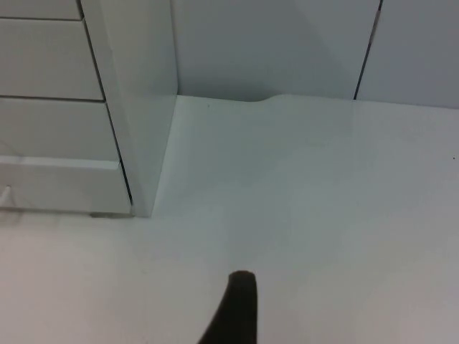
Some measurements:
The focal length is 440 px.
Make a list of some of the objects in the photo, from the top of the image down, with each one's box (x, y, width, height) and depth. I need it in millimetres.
- white drawer cabinet: [0, 19, 103, 81]; 353 mm
- white drawer cabinet: [0, 98, 119, 63]; 412 mm
- white drawer cabinet: [0, 156, 131, 58]; 467 mm

